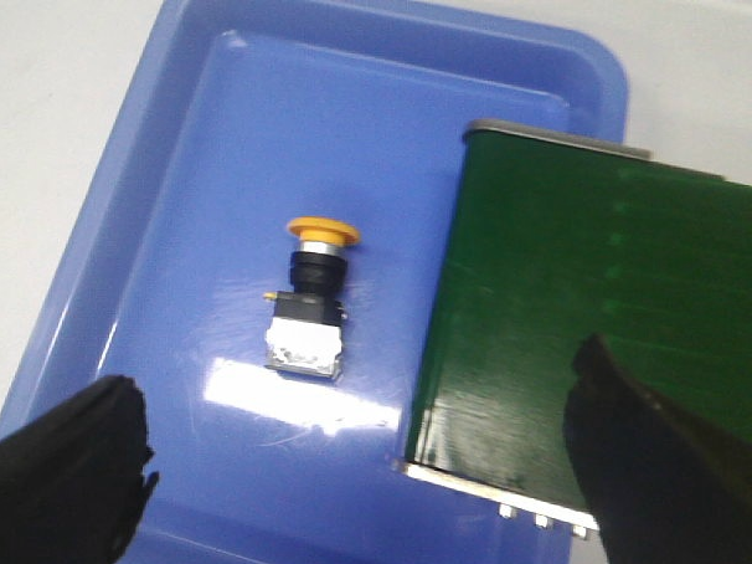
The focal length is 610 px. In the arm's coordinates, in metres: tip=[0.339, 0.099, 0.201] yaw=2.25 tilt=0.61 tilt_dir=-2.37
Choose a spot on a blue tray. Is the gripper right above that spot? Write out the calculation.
Blue tray: at (271, 111)
Going straight down, the gripper lands at: (366, 436)
Gap right in the image ≈ -0.058 m
Gap up in the image ≈ 0.177 m
Image right, in the arm's axes = (cos(yaw), sin(yaw)) = (cos(2.25), sin(2.25)) = (-0.628, 0.778)
Image up, in the arm's axes = (-sin(yaw), cos(yaw)) = (-0.778, -0.628)
Move = gap right · image right + gap up · image up = -0.058 · (-0.628, 0.778) + 0.177 · (-0.778, -0.628) = (-0.101, -0.156) m
Goal = tip + move = (0.339, 0.099) + (-0.101, -0.156) = (0.238, -0.057) m
Distance to move = √((-0.101)² + (-0.156)²) = 0.186 m
Lined up (within 0.02 m)? 0.186 ≥ 0.02, so no
